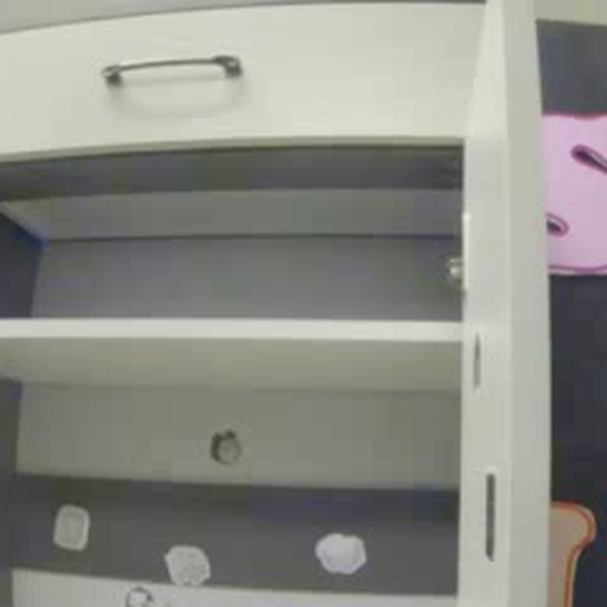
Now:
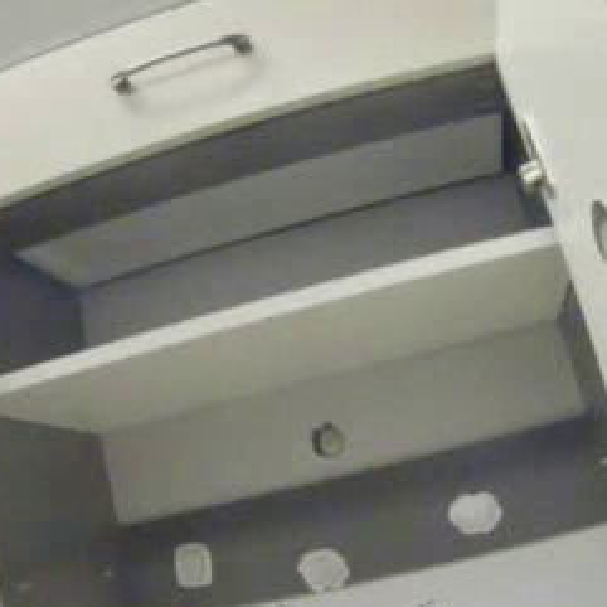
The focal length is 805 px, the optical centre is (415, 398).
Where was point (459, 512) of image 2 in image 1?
[327, 548]
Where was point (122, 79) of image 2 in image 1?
[114, 72]
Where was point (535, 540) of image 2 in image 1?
[387, 593]
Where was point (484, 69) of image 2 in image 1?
[449, 150]
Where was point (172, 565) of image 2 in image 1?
[53, 522]
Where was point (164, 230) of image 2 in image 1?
[132, 216]
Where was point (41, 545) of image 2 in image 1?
out of view
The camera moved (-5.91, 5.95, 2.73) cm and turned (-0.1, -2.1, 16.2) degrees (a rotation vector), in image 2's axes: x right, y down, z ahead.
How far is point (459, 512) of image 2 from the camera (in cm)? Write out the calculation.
Match in image 1: (327, 548)
Lens distortion: too large to triangulate
Depth: about 80.3 cm
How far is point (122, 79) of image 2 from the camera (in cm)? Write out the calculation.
Match in image 1: (114, 72)
Lens distortion: too large to triangulate
Depth: about 55.7 cm
